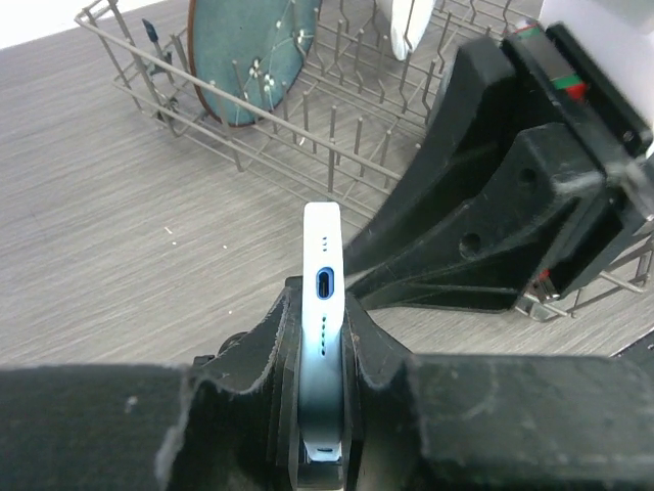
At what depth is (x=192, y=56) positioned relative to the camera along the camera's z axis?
31.2 centimetres

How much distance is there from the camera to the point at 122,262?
1.394 feet

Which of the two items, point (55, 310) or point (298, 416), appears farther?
point (55, 310)

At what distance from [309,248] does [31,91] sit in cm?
58.1

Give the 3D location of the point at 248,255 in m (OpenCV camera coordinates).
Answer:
(-0.085, 0.008, 0.431)

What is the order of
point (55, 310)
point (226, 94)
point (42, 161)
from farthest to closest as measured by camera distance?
point (42, 161) → point (55, 310) → point (226, 94)

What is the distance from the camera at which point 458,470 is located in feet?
0.10

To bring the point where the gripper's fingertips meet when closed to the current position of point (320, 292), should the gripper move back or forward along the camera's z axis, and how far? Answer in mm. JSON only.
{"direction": "back", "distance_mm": 35}

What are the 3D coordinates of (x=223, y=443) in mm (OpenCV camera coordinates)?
(-11, 20, 41)

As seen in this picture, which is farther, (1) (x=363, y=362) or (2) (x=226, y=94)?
(2) (x=226, y=94)

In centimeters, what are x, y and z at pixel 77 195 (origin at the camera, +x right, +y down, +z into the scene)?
(-28.7, -5.9, 45.5)

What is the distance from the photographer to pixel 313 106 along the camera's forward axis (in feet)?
1.67

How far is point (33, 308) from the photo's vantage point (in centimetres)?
40.4

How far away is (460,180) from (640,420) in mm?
130

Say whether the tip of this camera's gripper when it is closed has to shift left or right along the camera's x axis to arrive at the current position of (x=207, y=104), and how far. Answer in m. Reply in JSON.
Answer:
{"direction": "left", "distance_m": 0.104}

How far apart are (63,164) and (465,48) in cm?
49.8

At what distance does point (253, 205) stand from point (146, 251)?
0.13m

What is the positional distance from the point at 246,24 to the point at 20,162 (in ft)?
1.06

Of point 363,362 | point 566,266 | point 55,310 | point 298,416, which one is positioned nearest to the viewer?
point 363,362

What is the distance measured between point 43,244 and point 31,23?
0.36m

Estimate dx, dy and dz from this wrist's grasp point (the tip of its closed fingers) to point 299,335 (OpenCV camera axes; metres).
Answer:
(-0.004, 0.005, -0.043)

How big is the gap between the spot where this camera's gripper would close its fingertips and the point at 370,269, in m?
0.05

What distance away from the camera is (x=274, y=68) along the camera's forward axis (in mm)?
449

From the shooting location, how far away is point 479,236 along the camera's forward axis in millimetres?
133

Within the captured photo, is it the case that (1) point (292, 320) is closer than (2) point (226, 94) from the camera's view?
Yes

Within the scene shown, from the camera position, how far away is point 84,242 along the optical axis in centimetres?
43.3

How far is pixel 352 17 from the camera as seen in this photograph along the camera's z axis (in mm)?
568
